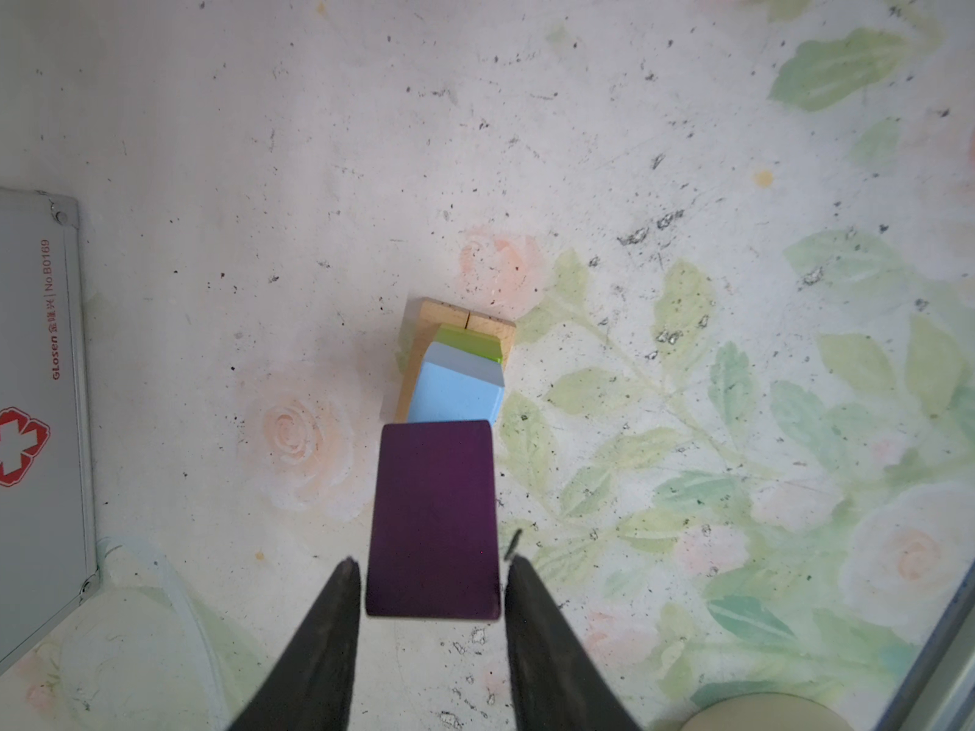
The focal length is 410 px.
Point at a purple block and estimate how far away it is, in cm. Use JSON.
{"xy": [434, 519], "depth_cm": 9.2}
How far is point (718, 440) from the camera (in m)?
0.221
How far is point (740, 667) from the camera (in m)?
0.249
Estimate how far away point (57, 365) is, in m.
0.237
